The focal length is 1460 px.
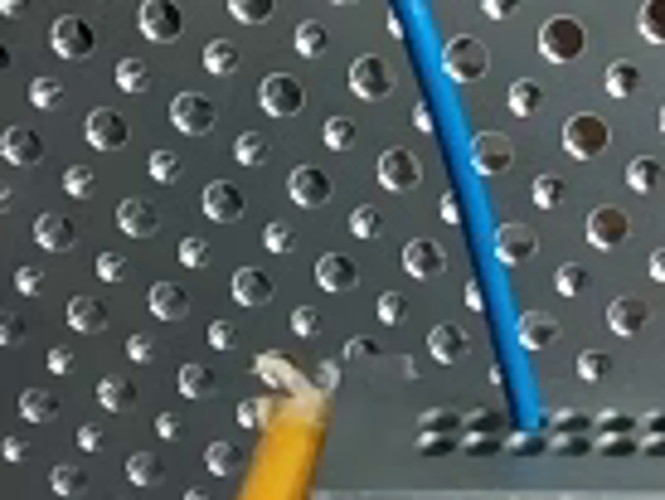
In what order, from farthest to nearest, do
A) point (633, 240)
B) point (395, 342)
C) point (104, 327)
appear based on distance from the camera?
point (104, 327), point (395, 342), point (633, 240)

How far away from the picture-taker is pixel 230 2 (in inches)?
11.75

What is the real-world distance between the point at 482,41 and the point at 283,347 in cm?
8.4

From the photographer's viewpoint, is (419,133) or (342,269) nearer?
(419,133)

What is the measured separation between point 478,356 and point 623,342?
32mm

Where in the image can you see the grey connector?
[575,487]

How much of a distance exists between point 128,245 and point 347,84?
0.06 m

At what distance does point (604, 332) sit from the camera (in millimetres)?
301

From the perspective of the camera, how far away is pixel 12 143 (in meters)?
0.33

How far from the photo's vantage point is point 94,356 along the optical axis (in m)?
0.34

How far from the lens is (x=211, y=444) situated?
341 mm

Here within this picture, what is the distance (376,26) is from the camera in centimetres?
29.1

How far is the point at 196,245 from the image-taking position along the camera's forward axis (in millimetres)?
326

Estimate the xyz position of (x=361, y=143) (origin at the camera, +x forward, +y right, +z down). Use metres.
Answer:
(0.301, 0.006, -0.022)

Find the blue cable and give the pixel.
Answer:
(419, 21)

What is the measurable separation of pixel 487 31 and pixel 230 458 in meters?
0.12

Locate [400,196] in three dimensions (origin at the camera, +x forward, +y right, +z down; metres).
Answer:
(0.303, 0.014, -0.011)

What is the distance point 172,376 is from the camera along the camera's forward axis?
337 mm
